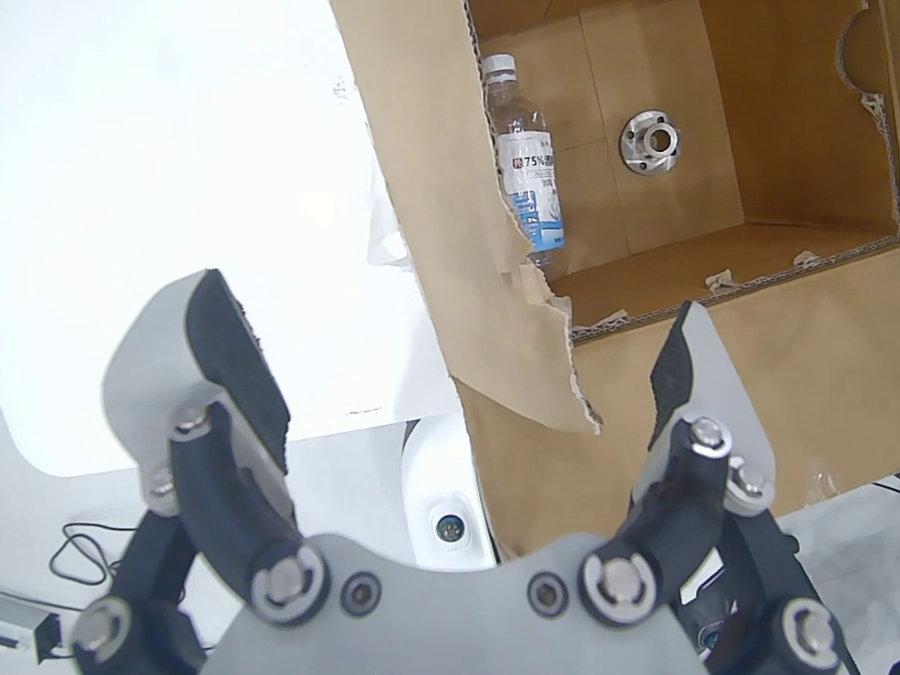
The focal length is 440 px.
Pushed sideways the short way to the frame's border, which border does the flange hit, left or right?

Right.

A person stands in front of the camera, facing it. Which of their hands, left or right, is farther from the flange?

Right.

